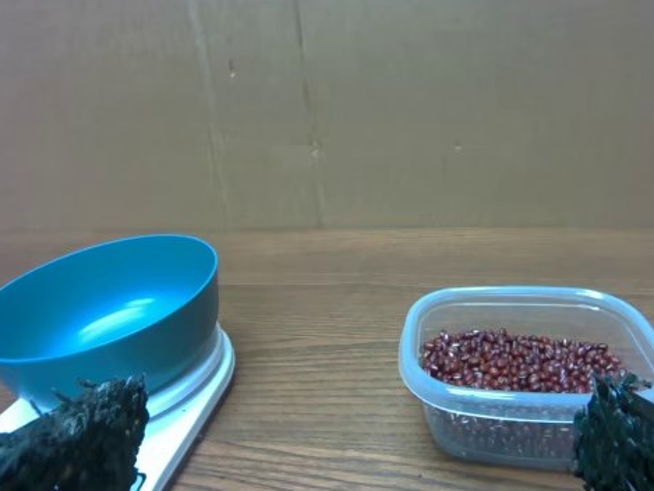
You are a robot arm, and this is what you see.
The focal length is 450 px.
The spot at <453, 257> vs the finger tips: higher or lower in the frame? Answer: Higher.
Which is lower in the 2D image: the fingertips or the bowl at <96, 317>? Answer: The fingertips.
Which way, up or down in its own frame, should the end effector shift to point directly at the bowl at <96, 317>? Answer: Down.
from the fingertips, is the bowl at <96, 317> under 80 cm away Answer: Yes.
